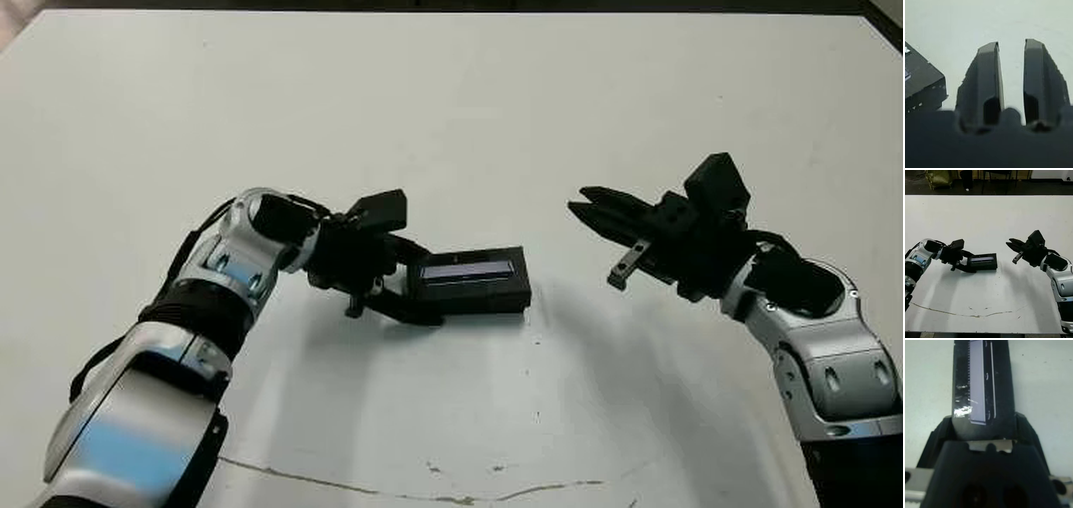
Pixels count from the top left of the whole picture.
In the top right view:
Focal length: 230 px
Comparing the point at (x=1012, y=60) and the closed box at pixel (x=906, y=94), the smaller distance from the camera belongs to the closed box at pixel (x=906, y=94).
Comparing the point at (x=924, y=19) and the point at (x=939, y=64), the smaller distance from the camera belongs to the point at (x=939, y=64).
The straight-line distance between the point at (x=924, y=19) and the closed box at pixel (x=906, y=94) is 12 cm.
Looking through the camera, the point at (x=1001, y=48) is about 24 cm away.
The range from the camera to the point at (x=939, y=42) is 24 cm.
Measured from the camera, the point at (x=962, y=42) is 24 cm away.
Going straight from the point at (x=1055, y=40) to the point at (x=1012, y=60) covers 7 cm.
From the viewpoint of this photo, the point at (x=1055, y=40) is 26 cm away.
